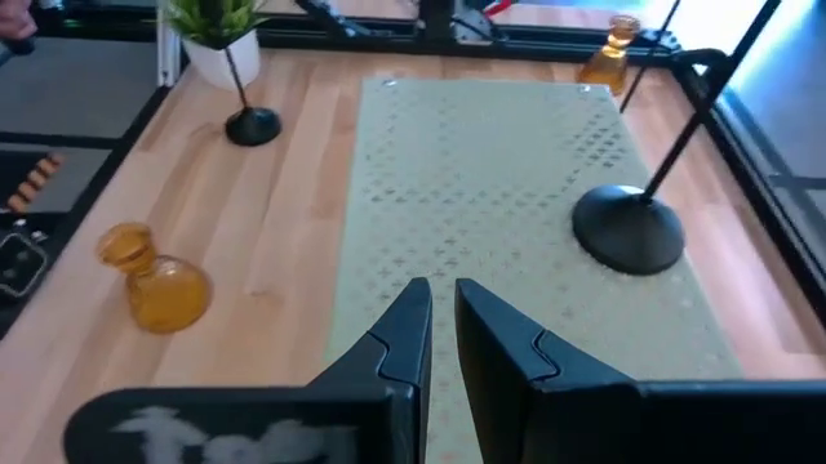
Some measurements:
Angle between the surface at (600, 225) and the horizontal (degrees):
30
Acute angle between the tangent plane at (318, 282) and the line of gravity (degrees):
90
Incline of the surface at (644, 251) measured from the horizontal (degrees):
29
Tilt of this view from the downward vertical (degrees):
37
